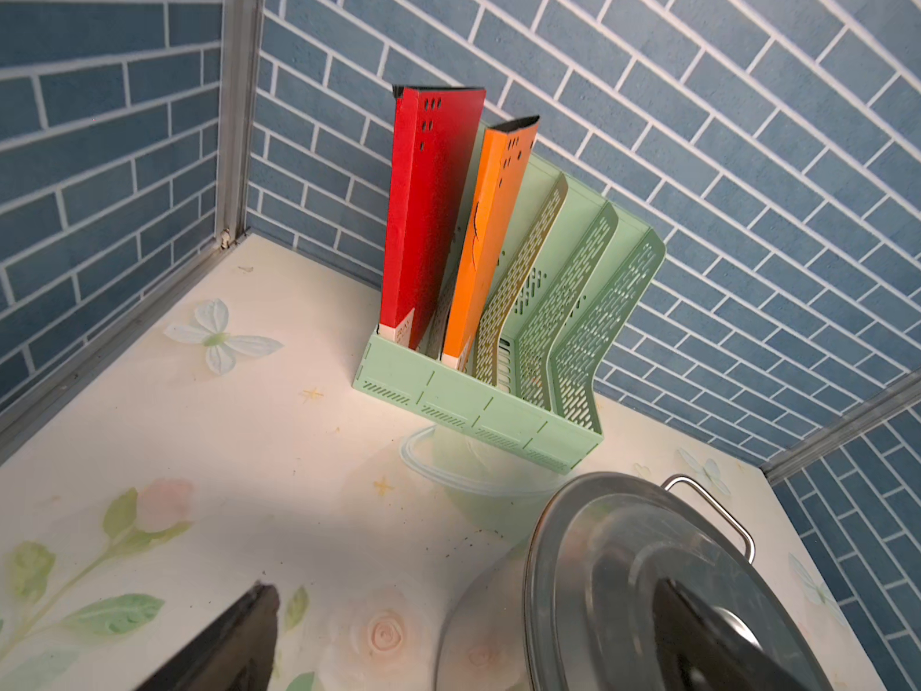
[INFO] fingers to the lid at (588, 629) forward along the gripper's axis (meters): 0.07
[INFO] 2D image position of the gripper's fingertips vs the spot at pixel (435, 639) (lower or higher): higher
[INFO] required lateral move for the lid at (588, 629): right
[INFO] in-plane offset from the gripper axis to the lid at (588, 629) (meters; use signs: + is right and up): (0.07, -0.14)
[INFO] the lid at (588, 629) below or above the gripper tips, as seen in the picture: below
